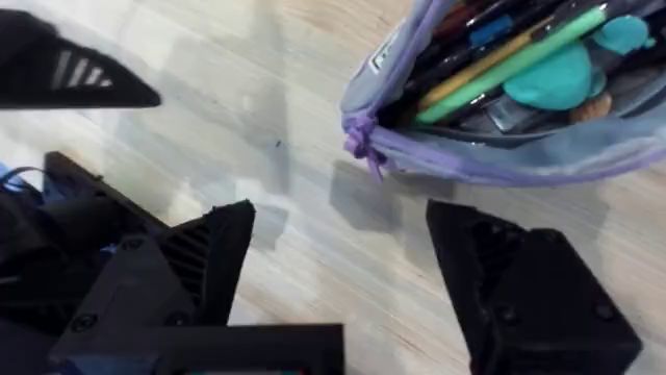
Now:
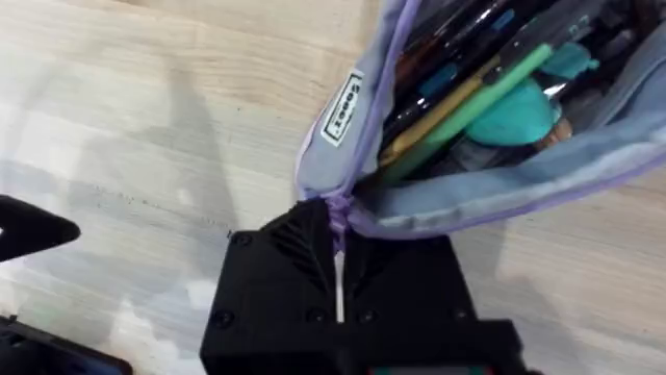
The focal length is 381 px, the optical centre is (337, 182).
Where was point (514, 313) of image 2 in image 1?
hidden
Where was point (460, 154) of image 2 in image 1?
[495, 111]
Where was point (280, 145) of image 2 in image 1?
[337, 72]
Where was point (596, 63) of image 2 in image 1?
[653, 42]
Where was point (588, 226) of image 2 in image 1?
[608, 207]
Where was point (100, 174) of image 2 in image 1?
[184, 70]
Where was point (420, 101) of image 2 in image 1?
[470, 48]
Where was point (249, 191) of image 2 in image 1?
[302, 109]
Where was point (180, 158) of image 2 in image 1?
[250, 68]
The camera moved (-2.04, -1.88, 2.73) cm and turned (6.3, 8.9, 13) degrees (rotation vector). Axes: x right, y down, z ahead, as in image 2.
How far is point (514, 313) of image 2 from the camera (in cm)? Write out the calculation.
Match in image 1: hidden, so can't triangulate
Depth by eye ≈ 25.5 cm
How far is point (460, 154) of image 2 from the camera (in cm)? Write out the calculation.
Match in image 1: (495, 111)
Lens distortion: small
Without the rotation = (495, 111) rotated by (-6.3, -8.9, -13) degrees = (414, 131)
Disparity in x = 414 - 460 = -46 px
Pixels from centre = 414 - 337 = 77 px
Depth = (focal length × move right - pixels from centre × move ahead) / disparity = (381 × (-2.04) - 77 × 2.73) / (-46) = (-777.24 - 210.21) / (-46) = -987.45 / (-46) = 21.5 cm
